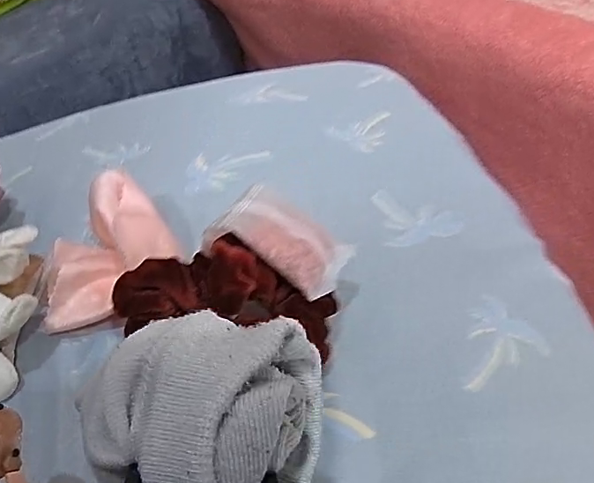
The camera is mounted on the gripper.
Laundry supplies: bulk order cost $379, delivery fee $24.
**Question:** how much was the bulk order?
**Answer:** The bulk order cost $379.

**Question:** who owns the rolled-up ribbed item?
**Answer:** Can't tell who owns it from a photo.

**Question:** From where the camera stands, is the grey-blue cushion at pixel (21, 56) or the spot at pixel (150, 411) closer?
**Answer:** The spot at pixel (150, 411), it seems.

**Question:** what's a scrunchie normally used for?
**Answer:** tying back hair

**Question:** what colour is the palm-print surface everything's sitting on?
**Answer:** It's light blue.

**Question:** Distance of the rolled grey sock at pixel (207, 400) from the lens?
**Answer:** 3.8 inches, roughly.

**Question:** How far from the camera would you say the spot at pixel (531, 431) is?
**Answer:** 7.5 inches.

